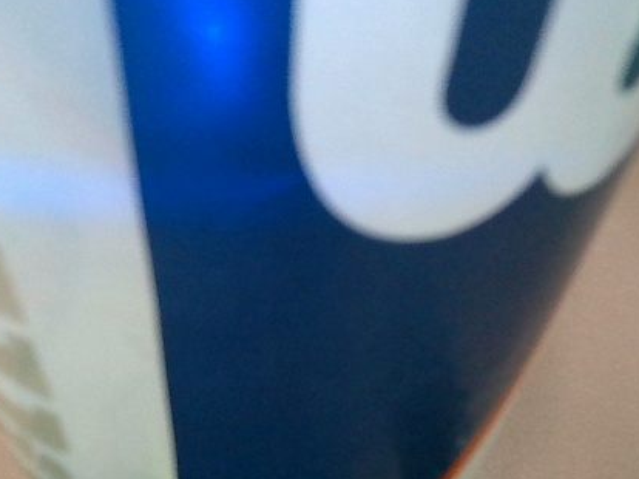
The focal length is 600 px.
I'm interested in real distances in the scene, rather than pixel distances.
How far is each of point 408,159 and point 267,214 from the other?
2.2 cm

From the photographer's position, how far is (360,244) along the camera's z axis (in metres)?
0.090

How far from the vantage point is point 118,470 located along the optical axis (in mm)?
94

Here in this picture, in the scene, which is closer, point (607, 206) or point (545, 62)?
point (545, 62)

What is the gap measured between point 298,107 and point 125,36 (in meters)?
0.025

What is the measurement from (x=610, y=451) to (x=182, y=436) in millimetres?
188

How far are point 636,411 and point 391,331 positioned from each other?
186 millimetres

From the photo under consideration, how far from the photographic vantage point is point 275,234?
8.7 cm

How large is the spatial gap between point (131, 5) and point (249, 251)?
0.036 m

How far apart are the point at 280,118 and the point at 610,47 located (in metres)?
0.051

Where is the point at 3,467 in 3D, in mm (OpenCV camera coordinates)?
(-104, 75, 184)

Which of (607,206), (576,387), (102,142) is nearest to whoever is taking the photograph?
(102,142)

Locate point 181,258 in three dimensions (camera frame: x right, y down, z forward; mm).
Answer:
(-20, 3, 87)

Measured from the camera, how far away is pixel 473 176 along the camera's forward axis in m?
0.093

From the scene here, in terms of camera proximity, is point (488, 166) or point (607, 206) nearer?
point (488, 166)

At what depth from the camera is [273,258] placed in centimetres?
8.8

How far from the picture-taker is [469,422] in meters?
0.107

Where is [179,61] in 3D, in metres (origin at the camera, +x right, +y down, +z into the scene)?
(-0.019, -0.024, 0.083)

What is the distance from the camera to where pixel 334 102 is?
8.6 centimetres

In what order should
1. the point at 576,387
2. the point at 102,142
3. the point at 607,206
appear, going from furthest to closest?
the point at 607,206, the point at 576,387, the point at 102,142

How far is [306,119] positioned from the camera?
8.3cm

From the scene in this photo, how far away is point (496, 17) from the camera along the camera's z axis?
86 mm
